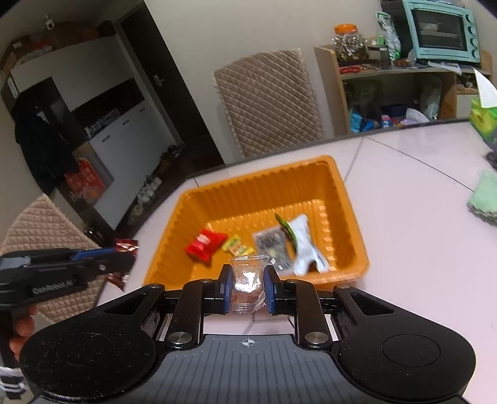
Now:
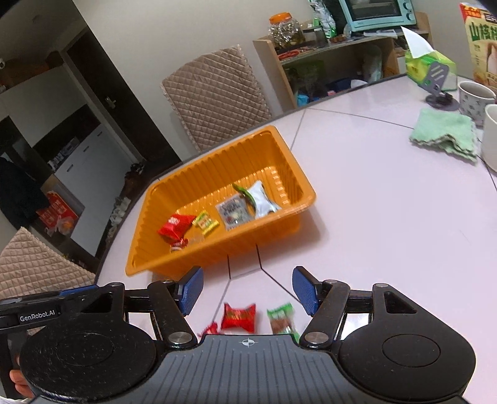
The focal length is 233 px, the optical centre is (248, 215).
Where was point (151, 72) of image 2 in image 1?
[204, 60]
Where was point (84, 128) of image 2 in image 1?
[127, 101]
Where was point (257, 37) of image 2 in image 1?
[319, 44]
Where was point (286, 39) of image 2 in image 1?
[349, 53]
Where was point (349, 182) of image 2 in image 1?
[400, 241]
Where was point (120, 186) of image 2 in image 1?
[153, 166]
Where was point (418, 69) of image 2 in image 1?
[484, 120]
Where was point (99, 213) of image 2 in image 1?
[127, 188]
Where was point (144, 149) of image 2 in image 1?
[184, 132]
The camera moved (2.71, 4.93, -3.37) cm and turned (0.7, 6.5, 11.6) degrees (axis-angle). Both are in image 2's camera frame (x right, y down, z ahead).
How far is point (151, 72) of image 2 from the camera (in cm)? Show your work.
In image 1: (204, 60)
Lens distortion: too large to triangulate
Depth by eye ≈ 106.4 cm
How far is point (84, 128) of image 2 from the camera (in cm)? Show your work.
In image 1: (127, 101)
Lens distortion: too large to triangulate
Depth by eye ≈ 217.7 cm
